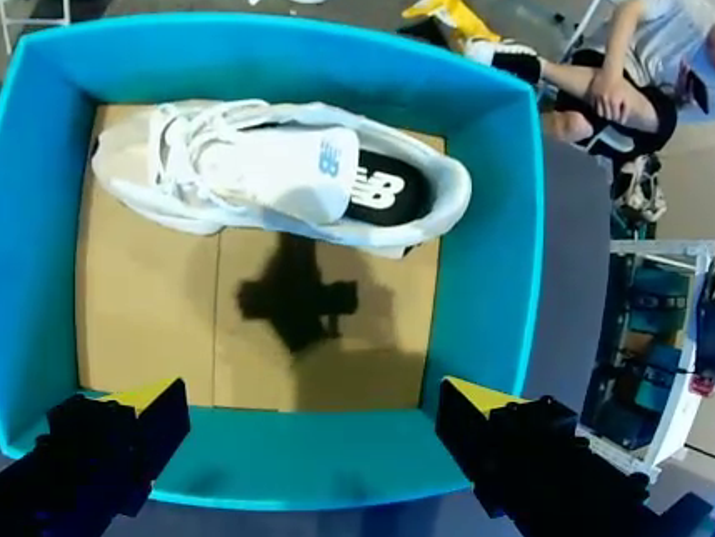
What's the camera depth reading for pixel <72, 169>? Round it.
Around 22 cm.

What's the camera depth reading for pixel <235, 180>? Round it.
Around 21 cm.

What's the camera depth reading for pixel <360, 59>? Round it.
Around 20 cm.

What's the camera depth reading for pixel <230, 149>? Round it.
Around 21 cm.

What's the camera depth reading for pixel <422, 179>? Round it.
Around 28 cm.

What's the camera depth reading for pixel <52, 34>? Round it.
Around 12 cm.

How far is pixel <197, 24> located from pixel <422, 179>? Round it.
Around 20 cm.

